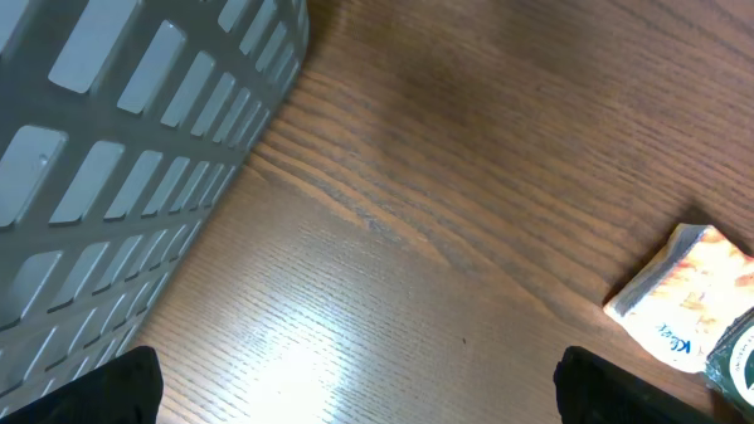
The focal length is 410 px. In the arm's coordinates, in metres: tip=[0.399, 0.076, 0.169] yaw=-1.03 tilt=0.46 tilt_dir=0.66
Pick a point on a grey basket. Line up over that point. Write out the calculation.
Grey basket: pixel (117, 93)
Where the gripper would land: (368, 277)
Offset right in the picture ≈ -0.060 m
Offset up in the picture ≈ 0.067 m
Picture right, in the arm's axes = (cos(yaw), sin(yaw)) = (cos(-1.03), sin(-1.03)) = (0.515, -0.857)
Picture up, in the arm's axes = (-sin(yaw), cos(yaw)) = (0.857, 0.515)
Move = offset right × picture right + offset up × picture up = -0.060 × (0.515, -0.857) + 0.067 × (0.857, 0.515) = (0.027, 0.086) m
Target = tip + move = (0.399, 0.076) + (0.027, 0.086) = (0.426, 0.162) m
Distance to move = √(0.027² + 0.086²) = 0.090 m
Lined up before moving (within 0.02 m)? 0.090 ≥ 0.02, so no
